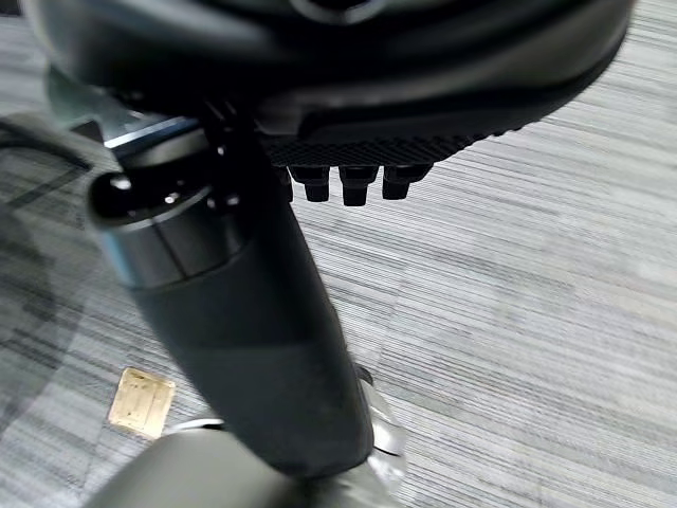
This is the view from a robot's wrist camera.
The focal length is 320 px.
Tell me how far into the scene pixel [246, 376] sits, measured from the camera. Somewhere near 73 mm.
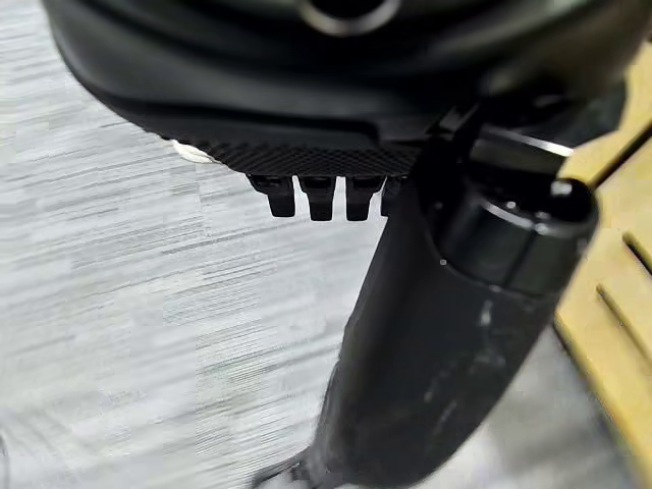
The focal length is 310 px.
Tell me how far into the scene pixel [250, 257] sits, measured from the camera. Somewhere near 712 mm.
